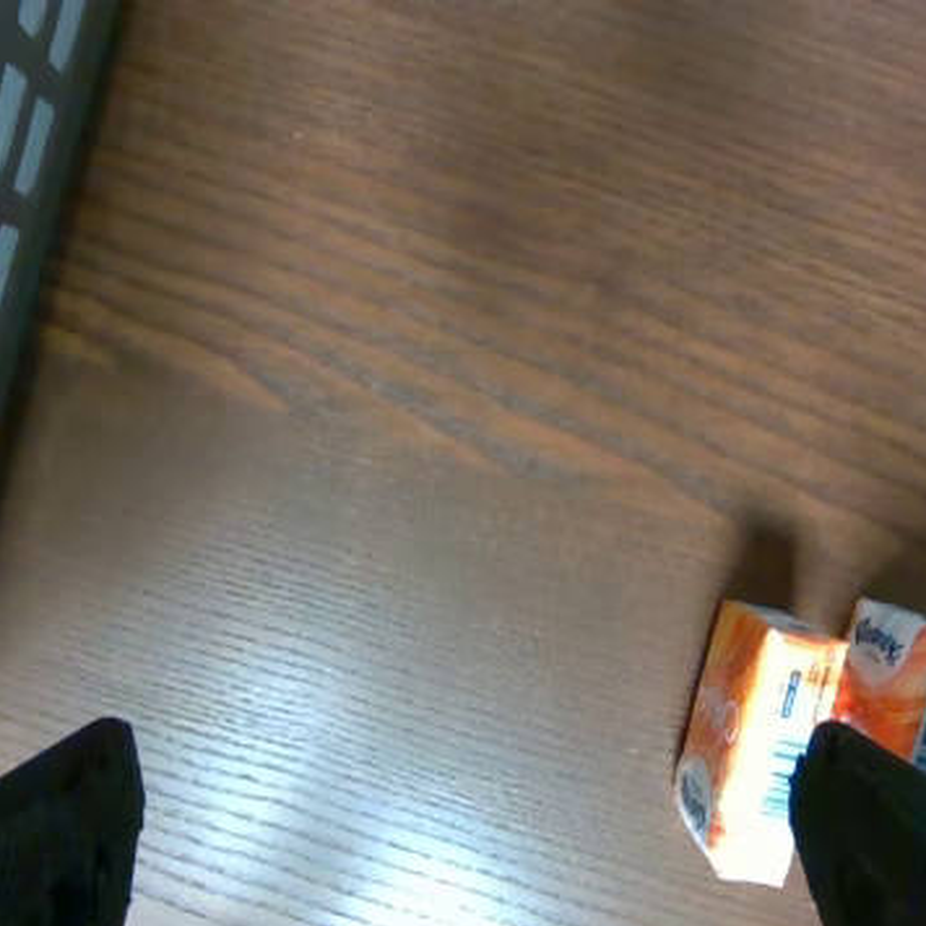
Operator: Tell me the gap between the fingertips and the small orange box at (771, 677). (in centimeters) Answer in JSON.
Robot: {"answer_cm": 17.6}
